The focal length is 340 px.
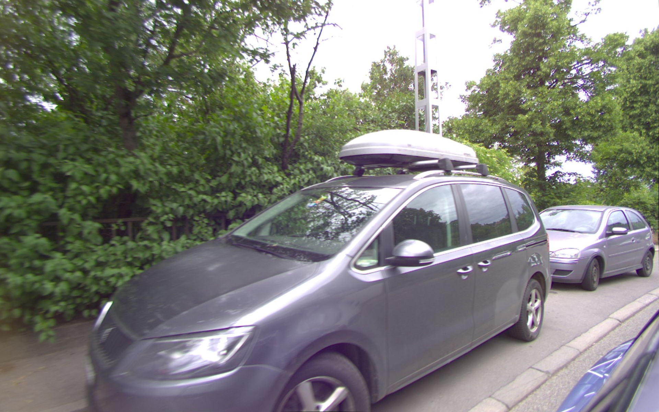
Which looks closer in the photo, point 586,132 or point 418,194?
point 418,194

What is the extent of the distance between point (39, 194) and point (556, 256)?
23.0 ft

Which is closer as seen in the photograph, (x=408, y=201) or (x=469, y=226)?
(x=408, y=201)

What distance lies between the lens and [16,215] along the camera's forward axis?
3016 mm

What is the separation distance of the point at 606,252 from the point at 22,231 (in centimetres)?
789

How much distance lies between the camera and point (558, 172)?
1448 centimetres

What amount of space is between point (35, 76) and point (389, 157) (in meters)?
3.75

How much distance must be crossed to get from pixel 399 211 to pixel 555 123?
50.6ft

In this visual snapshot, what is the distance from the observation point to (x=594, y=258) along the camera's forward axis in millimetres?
5729

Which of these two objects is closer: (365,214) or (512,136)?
(365,214)

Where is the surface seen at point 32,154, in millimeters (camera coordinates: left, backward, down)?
(2600, -3026, -407)

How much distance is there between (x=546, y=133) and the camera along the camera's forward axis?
1345 centimetres

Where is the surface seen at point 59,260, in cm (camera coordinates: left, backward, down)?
(223, -286, 47)

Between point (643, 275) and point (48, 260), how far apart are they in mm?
9759

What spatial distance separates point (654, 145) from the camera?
21.7m

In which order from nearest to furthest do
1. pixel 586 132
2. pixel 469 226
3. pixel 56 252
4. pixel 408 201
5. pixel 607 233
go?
pixel 408 201, pixel 469 226, pixel 56 252, pixel 607 233, pixel 586 132

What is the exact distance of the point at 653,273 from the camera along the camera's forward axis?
7058mm

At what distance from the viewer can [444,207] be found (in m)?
2.79

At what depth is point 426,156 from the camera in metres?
3.40

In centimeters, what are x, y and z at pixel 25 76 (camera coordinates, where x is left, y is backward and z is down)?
(314, -357, -127)

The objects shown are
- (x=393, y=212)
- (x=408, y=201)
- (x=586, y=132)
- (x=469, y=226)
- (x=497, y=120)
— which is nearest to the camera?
(x=393, y=212)

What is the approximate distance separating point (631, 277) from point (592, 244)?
196cm

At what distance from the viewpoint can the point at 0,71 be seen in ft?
11.0
